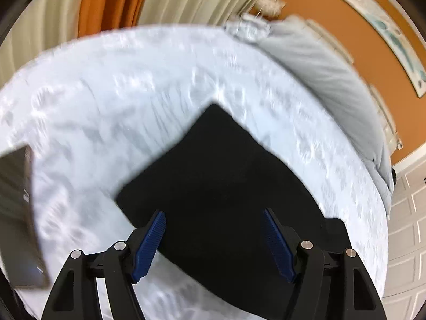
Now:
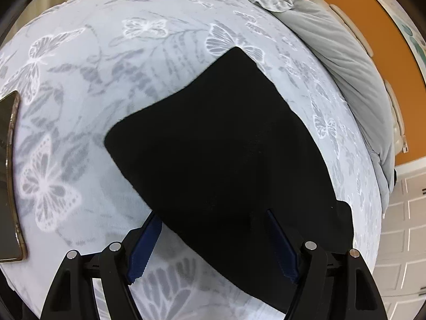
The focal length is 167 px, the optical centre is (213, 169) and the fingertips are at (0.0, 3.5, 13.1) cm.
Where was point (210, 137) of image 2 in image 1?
[198, 186]
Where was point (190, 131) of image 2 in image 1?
[182, 183]
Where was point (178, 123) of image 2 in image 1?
[170, 177]
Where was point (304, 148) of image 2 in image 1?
[284, 182]
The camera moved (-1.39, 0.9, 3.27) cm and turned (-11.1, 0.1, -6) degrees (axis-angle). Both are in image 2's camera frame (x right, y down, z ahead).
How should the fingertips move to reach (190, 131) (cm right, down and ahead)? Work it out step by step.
In image 1: (182, 183)
Lens distortion: small
With the camera's turn undone = (182, 183) rotated by (11.1, -0.1, 6) degrees = (182, 147)
Parallax in y = 147 - 131 = 16 px
Pixels from centre = 147 - 169 = -22 px
Depth = (focal length × move down - pixels from centre × move ahead) / parallax = (167 × 0.9 - (-22) × 3.27) / 16 = (150.3 - (-71.94)) / 16 = 222.24 / 16 = 13.9 cm
Right of the camera = (x - centre x) × depth / focal length = (190 - 213) × 13.9 / 167 = -1.9 cm
Down from the camera = (y - centre y) × depth / focal length = (131 - 169) × 13.9 / 167 = -3.2 cm
From the fingertips = (right, down, depth) - fingertips = (-1.9, -3.2, 13.9) - (0.0, 3.5, 13.1) = (-1.9, -6.7, 0.8) cm
If I closed now, would that point be between the fingertips? no
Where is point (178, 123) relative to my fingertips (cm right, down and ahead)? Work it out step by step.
In image 1: (170, 177)
Lens distortion: too large to triangulate
Estimated depth ≈ 13.8 cm
Right of the camera ≈ -3.1 cm
Down from the camera ≈ -4.0 cm
From the fingertips = (right, down, depth) - fingertips = (-3.1, -4.0, 13.8) - (0.0, 3.5, 13.1) = (-3.1, -7.5, 0.7) cm
If I closed now, would that point be between the fingertips? no
